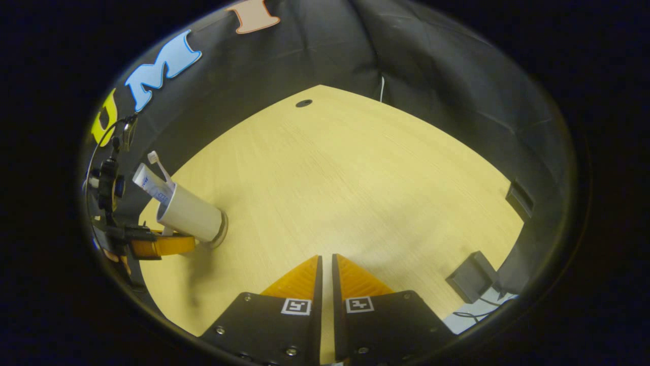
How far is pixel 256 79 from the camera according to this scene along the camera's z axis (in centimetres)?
39.5

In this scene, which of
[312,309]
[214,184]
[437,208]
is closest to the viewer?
[312,309]

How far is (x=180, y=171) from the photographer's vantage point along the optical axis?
0.48 m

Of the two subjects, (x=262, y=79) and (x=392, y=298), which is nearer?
(x=392, y=298)

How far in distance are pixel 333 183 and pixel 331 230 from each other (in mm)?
80

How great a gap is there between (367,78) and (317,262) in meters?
0.74

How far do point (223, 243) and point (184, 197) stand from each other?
0.11m

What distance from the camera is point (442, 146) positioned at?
0.740 feet

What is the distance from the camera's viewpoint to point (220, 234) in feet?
0.79

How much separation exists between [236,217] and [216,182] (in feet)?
0.51

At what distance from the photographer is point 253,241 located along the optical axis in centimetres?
22.3

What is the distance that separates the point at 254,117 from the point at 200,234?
47.9 cm

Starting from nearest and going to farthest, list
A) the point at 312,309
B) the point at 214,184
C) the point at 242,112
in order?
1. the point at 312,309
2. the point at 214,184
3. the point at 242,112

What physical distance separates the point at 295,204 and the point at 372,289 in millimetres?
175

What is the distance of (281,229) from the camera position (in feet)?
0.73

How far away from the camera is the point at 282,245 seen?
0.21 meters

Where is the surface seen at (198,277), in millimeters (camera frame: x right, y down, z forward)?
(-223, 163, 206)

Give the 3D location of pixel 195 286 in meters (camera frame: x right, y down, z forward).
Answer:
(-0.230, 0.184, 0.195)

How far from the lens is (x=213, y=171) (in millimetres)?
371

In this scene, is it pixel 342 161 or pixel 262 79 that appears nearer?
pixel 342 161

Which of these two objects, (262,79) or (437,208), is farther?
(262,79)

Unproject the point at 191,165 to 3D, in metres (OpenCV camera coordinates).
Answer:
(-0.459, -0.131, 0.449)

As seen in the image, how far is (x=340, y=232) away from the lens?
19.7cm
